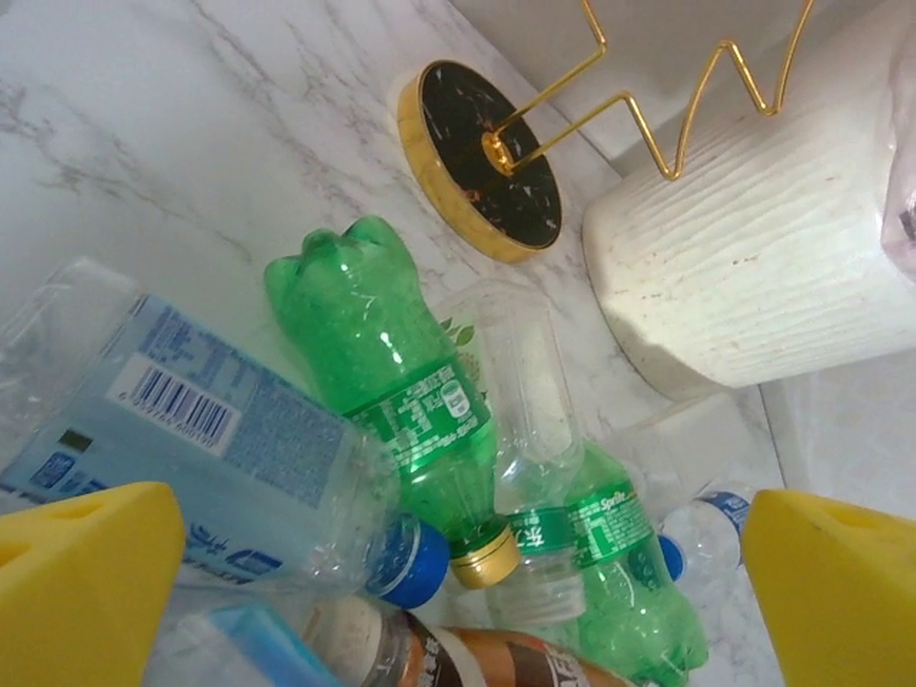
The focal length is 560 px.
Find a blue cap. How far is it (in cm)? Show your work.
Location: (415, 558)
Edge pixels: (397, 604), (428, 525)
Span in pixels = sqrt((428 - 397)^2 + (604 - 525)^2) = 85 px
Actual span ≈ 3.0 cm
Depth = focal length * actual span / span in pixels = 560 * 3.0 / 85 = 19.8 cm
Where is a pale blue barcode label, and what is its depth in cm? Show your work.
Location: (148, 390)
Edge pixels: (120, 373), (232, 434)
Span in pixels = sqrt((232 - 120)^2 + (434 - 373)^2) = 128 px
Actual span ≈ 3.2 cm
Depth = focal length * actual span / span in pixels = 560 * 3.2 / 128 = 14.0 cm
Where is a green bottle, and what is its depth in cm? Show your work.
Location: (382, 364)
Edge pixels: (316, 232), (493, 582)
Span in pixels = sqrt((493 - 316)^2 + (582 - 232)^2) = 392 px
Actual span ≈ 15.8 cm
Depth = focal length * actual span / span in pixels = 560 * 15.8 / 392 = 22.6 cm
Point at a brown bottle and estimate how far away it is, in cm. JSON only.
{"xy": [369, 647], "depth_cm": 18.8}
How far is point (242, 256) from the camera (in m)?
0.245
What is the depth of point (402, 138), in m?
0.360
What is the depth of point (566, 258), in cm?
47.1
